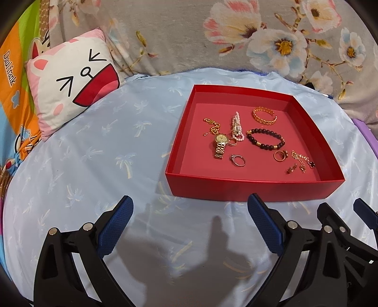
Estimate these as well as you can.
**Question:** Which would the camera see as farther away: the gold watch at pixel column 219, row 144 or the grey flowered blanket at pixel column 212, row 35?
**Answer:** The grey flowered blanket

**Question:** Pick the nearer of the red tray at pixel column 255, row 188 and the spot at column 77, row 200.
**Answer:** The red tray at pixel column 255, row 188

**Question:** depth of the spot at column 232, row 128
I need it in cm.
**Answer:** Around 25.3 centimeters

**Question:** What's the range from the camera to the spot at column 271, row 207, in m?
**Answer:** Around 0.152 meters

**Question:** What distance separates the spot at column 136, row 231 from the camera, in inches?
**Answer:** Around 5.6 inches

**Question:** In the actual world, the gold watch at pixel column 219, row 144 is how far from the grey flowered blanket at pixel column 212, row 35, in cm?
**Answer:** Around 37.5 centimeters

